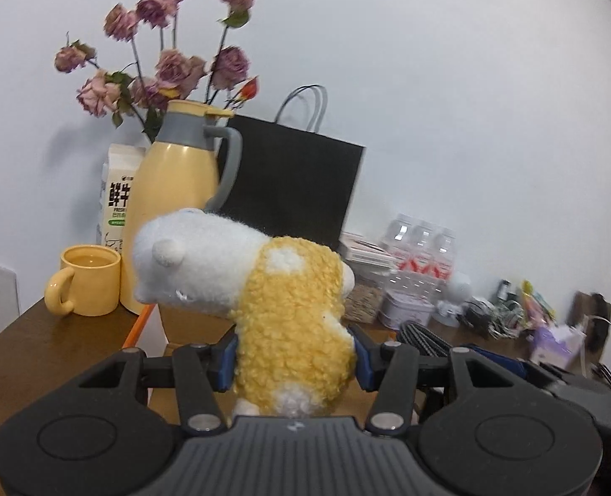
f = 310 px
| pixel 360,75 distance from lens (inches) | 23.8 |
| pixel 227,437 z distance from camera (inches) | 2.1 |
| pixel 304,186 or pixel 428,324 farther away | pixel 428,324 |
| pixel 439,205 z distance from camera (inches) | 27.8 |
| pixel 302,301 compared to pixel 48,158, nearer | pixel 302,301 |
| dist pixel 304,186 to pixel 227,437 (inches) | 20.4 |
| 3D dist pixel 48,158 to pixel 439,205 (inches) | 38.1 |
